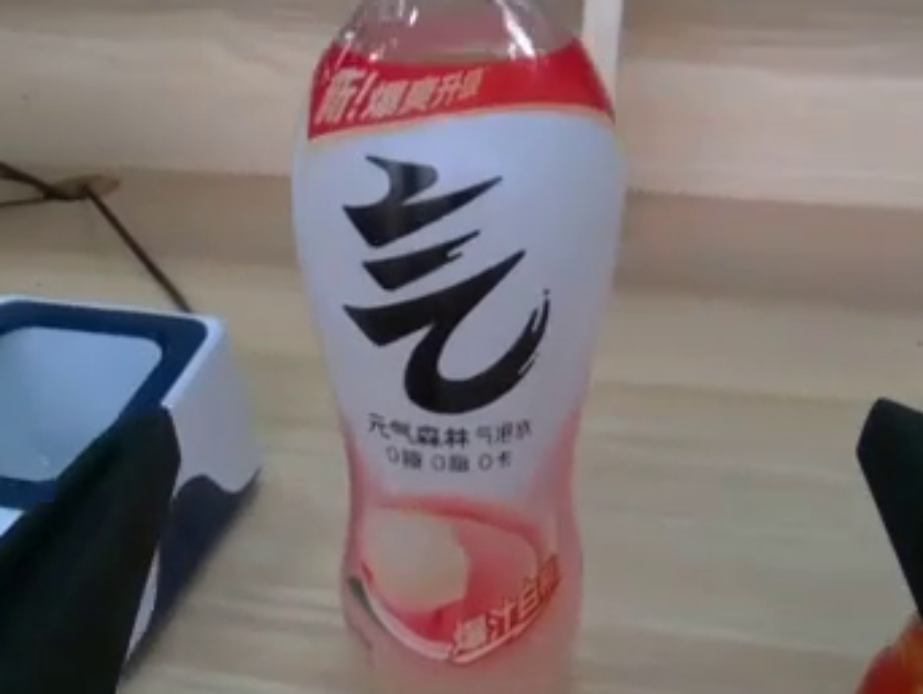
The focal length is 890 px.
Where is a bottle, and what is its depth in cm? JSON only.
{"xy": [460, 176], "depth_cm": 14.5}
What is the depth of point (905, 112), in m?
0.477
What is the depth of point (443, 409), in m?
0.174
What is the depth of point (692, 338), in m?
0.409
